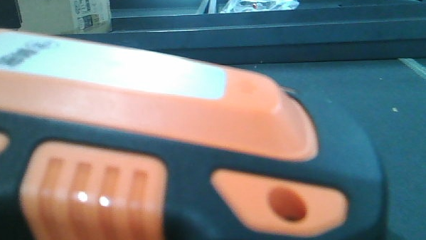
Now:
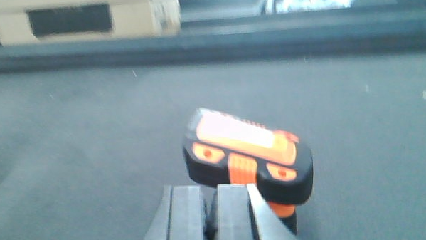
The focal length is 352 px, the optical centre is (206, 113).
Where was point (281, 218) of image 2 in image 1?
out of view
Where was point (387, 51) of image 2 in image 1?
[344, 60]
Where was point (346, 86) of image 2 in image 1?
hidden
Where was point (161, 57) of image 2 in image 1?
hidden
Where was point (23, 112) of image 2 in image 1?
out of view
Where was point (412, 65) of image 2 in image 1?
[374, 75]
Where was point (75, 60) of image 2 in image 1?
out of view
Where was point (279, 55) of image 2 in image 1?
[227, 61]
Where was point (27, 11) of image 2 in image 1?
out of view
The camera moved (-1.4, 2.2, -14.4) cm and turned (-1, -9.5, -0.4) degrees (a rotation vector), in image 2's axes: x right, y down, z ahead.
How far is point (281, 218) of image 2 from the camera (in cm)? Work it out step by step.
In image 1: out of view, so can't triangulate
Estimated depth ≈ 30.4 cm
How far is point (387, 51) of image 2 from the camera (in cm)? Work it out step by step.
In image 1: (344, 60)
Lens distortion: small
With the camera's turn undone = (344, 60) rotated by (1, 9.5, 0.4) degrees = (418, 50)
Shift in x = 418 − 387 = 31 px
Pixels from centre = 418 − 206 = 212 px
Depth = (focal length × move right − pixels from centre × move ahead) / shift = (352 × (-1.4) − 212 × (-14.4)) / 31 = (-492.8 − (-3052.8)) / 31 = 2560 / 31 = 82.6 cm
